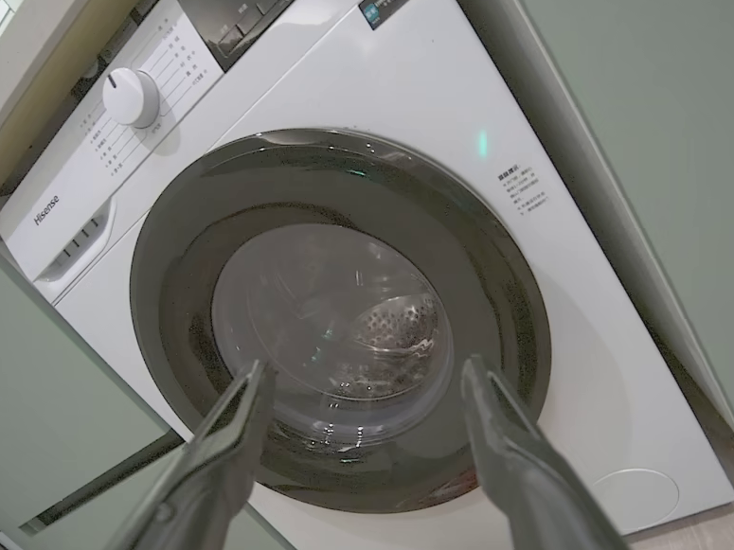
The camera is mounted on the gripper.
Distance of the door @ (176, 269) from camera < 300 millimeters? Answer: no
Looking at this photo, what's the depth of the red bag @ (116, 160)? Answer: No red bag in view, so I can't say.
What's the depth to the spot at (727, 185)? Answer: 422 millimeters
Locate the countertop and estimate the distance from the camera (millimeters). Answer: (34, 79), 448 millimeters
